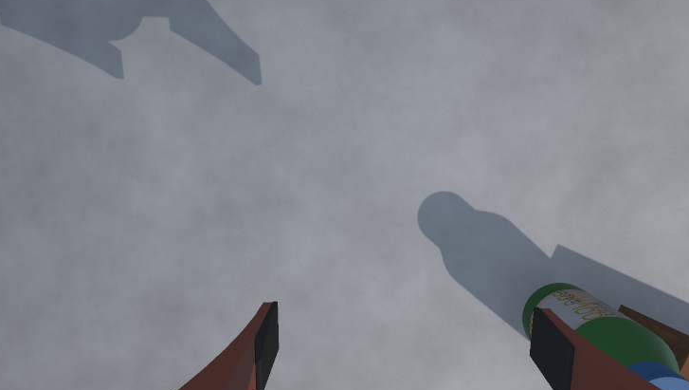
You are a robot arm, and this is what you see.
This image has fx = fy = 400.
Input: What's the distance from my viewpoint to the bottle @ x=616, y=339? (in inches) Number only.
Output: 7.0
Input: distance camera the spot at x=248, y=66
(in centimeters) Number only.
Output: 27.4
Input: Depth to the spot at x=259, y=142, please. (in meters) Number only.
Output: 0.276
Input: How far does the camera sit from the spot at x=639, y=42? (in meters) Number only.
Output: 0.241
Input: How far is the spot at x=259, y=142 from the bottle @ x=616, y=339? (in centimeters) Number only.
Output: 22.9
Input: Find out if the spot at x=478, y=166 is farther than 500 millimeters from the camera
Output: no
